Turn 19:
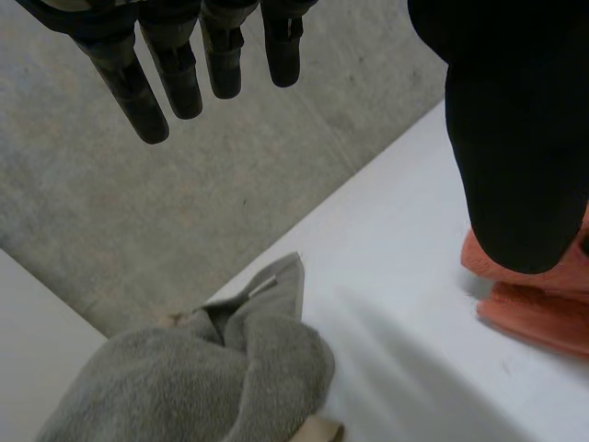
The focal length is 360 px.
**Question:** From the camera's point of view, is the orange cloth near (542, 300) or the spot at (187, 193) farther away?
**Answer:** spot at (187, 193)

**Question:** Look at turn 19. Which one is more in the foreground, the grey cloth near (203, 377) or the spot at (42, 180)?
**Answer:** grey cloth near (203, 377)

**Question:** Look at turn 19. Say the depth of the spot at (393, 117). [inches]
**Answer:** 28.5

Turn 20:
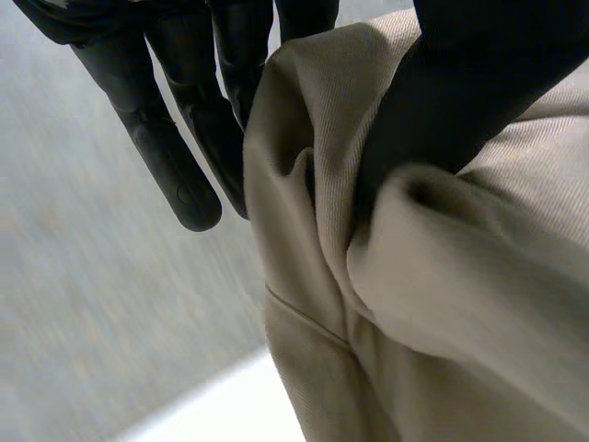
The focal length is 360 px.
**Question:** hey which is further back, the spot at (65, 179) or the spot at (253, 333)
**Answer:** spot at (253, 333)

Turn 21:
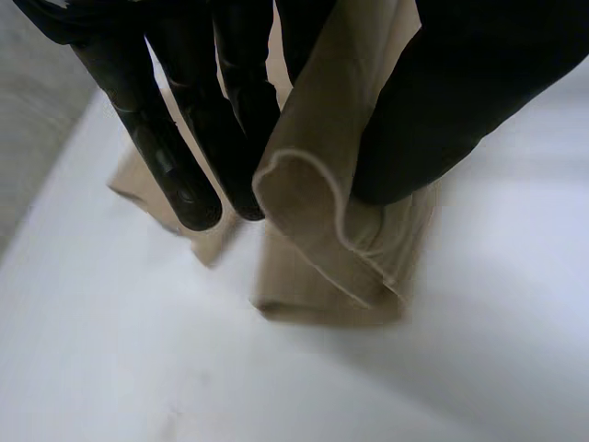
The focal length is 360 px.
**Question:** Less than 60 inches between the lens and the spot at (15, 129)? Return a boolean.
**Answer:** true

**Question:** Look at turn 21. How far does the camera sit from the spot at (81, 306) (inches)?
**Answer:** 16.1

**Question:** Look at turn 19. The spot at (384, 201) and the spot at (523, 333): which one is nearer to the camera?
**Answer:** spot at (523, 333)

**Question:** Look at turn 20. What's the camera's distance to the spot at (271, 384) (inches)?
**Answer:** 21.0

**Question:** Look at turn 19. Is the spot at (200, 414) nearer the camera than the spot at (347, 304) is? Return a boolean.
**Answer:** true

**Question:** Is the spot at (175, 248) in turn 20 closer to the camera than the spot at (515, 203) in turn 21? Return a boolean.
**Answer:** false

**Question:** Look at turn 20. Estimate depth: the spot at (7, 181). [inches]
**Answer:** 23.4

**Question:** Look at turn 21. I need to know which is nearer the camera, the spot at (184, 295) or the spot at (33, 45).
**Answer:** spot at (184, 295)

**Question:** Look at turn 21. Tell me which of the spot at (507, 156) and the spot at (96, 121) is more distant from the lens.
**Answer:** spot at (96, 121)

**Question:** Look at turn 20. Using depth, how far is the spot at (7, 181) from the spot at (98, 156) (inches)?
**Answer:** 5.6

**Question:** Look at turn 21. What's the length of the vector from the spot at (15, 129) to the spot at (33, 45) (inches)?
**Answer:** 6.1

